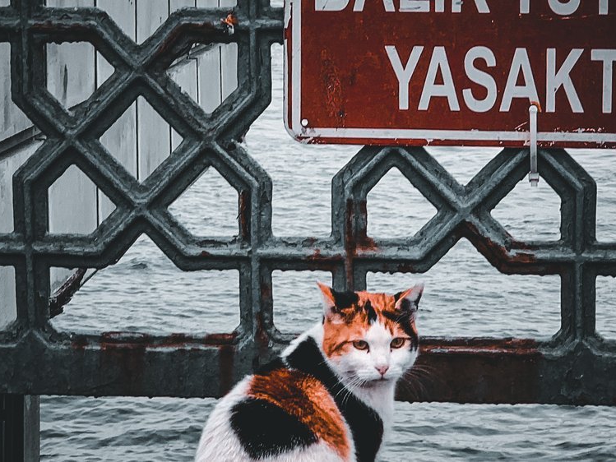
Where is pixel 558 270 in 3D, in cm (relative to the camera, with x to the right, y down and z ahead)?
(71, 11, 364)

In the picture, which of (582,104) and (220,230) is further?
(220,230)

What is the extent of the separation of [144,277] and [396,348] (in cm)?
368

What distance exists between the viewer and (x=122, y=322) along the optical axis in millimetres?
6429

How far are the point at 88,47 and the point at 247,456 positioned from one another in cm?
400

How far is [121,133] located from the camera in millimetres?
7676

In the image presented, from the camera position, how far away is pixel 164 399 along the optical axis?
593cm

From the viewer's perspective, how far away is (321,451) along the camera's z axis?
342 cm

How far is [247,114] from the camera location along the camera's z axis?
3653 mm

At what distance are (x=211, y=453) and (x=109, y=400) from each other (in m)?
2.57

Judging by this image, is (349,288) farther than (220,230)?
No

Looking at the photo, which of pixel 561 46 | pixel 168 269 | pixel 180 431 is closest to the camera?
pixel 561 46

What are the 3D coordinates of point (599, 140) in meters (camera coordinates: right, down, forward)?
(0.80, -0.25, 3.48)

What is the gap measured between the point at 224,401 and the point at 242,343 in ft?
0.98

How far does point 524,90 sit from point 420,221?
4372 mm

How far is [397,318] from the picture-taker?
3798 millimetres

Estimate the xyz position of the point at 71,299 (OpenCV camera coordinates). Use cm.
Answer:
(-126, 37, 688)

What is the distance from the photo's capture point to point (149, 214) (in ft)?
12.1

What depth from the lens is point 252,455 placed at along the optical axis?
3.34 m

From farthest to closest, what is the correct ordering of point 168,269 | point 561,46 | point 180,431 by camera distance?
point 168,269 → point 180,431 → point 561,46

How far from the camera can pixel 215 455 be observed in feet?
11.0

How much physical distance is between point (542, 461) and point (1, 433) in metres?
2.13

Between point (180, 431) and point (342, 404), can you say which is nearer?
point (342, 404)
